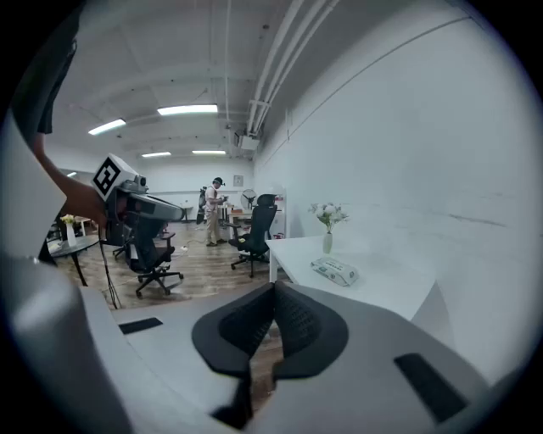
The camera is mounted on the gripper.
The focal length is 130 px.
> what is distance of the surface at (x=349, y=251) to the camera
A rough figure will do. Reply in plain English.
The camera is separated from the surface at (x=349, y=251) by 82 cm.
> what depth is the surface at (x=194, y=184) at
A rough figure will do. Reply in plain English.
The surface at (x=194, y=184) has a depth from the camera of 524 cm.
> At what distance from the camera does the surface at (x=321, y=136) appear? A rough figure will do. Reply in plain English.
The surface at (x=321, y=136) has a depth from the camera of 129 cm.
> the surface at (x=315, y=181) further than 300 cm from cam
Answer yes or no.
no
